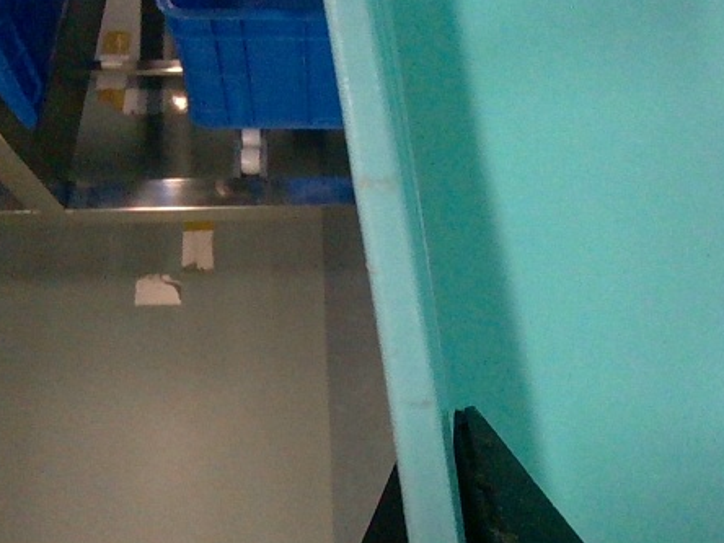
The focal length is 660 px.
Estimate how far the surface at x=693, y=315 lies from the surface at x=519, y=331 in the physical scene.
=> around 41 mm
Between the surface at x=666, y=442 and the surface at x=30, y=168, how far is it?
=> around 665 mm
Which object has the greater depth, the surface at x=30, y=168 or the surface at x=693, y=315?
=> the surface at x=30, y=168
